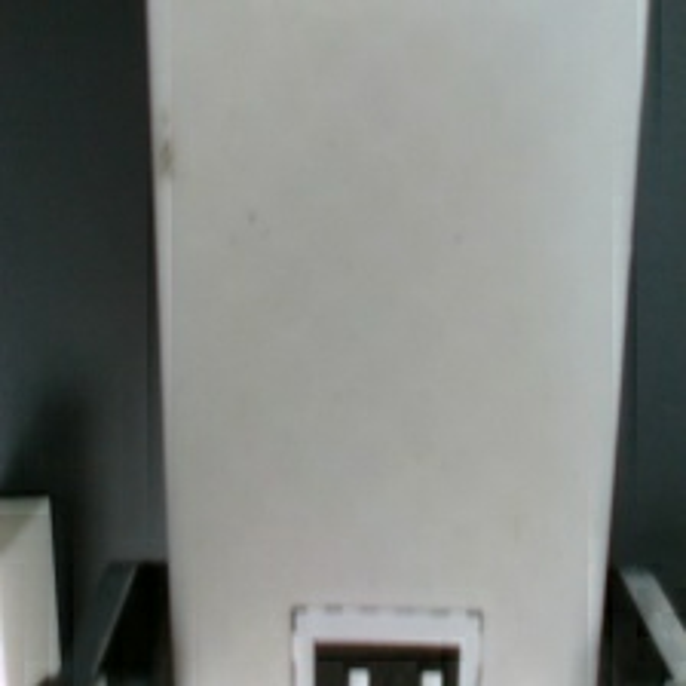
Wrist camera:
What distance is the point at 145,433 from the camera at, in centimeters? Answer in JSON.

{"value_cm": 17}

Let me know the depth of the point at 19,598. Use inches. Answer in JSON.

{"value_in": 6}

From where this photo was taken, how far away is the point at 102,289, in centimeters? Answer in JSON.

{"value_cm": 17}

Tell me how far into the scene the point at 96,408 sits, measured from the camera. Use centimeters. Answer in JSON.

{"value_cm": 17}

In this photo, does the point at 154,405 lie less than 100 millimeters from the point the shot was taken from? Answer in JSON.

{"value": false}

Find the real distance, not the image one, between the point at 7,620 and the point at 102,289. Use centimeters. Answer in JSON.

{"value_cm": 7}

